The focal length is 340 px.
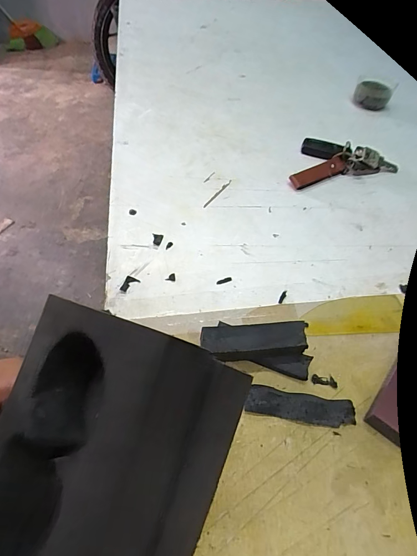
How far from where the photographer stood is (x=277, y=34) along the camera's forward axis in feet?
2.066

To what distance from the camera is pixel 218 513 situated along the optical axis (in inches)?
8.74

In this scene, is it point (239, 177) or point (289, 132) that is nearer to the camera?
point (239, 177)

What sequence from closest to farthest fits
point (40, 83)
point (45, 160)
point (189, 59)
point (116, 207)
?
point (116, 207) < point (189, 59) < point (45, 160) < point (40, 83)

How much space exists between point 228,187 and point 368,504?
1.113ft

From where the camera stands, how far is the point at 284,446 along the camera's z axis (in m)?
0.248

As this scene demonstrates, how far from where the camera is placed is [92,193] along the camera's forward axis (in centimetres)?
146.8

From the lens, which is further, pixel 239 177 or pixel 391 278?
pixel 239 177

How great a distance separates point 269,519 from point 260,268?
0.211 meters

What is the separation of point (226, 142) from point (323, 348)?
31.6 centimetres

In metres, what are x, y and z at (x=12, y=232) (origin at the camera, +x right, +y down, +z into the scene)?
(-0.741, -0.171, 1.297)

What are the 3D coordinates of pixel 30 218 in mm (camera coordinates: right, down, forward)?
(-708, -235, 1366)

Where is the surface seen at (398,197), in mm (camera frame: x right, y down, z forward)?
(237, -100, 427)

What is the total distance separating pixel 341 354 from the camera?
0.966ft

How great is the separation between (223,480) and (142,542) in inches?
6.15

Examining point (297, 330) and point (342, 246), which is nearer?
point (297, 330)

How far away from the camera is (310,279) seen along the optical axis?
13.57 inches

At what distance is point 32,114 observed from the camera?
1896mm

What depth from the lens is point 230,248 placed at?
366 millimetres

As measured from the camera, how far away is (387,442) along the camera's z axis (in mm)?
253

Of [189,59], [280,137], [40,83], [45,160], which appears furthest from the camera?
[40,83]

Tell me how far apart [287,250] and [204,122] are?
263 millimetres

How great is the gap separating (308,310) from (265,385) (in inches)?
3.44
